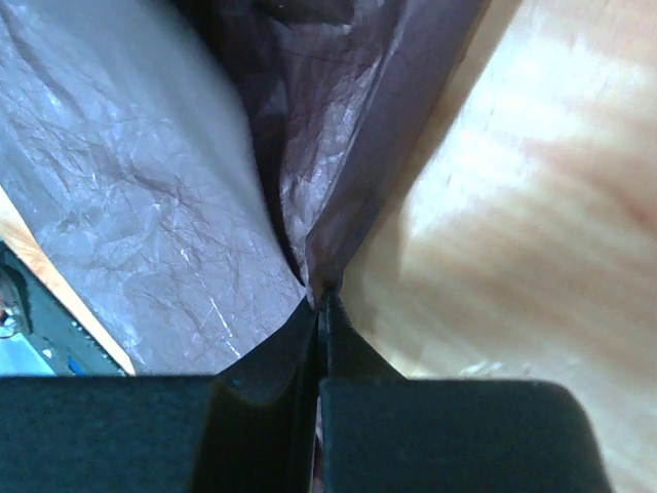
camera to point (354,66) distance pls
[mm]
108 mm
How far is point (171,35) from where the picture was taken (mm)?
138 mm
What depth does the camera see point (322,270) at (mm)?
134 mm
